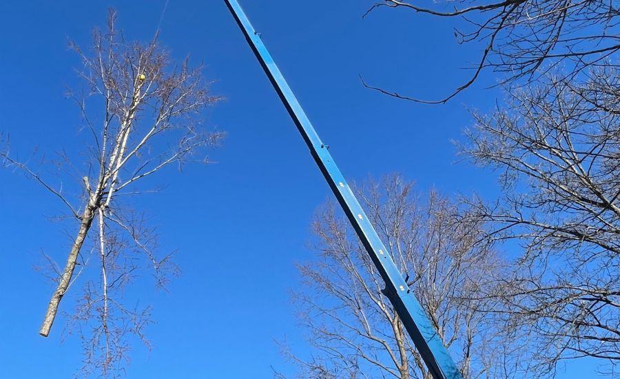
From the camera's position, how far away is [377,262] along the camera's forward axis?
4.14 meters

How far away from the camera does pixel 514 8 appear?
264 cm

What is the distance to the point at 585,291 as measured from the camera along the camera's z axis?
18.1 ft

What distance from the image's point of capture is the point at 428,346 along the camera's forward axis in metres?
3.69

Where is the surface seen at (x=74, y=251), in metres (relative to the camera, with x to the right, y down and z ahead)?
(-3.14, 0.82, 6.07)

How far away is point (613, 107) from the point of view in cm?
366

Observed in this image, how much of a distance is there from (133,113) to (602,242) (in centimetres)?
721

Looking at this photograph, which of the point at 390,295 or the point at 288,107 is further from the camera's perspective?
the point at 288,107

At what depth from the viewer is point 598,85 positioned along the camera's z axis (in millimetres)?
3797

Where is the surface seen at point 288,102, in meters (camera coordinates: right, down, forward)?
(-0.25, -0.99, 5.20)

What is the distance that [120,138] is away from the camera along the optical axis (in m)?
7.27

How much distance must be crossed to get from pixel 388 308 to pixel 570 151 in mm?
7884

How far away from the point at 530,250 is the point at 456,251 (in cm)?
201

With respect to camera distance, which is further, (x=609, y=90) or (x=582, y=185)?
(x=582, y=185)

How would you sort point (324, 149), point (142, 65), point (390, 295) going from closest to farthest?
point (390, 295) < point (324, 149) < point (142, 65)

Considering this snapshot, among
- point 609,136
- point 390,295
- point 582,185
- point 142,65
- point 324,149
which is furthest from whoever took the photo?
point 142,65

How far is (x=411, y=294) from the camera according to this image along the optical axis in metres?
3.97

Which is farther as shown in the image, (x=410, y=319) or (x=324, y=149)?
(x=324, y=149)

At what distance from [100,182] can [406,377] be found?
25.0 feet

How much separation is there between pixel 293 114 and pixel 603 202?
3.89m

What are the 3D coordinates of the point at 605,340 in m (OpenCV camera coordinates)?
(3.51, 1.79, 5.42)

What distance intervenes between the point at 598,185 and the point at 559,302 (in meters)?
1.48

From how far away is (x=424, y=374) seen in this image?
9758 mm
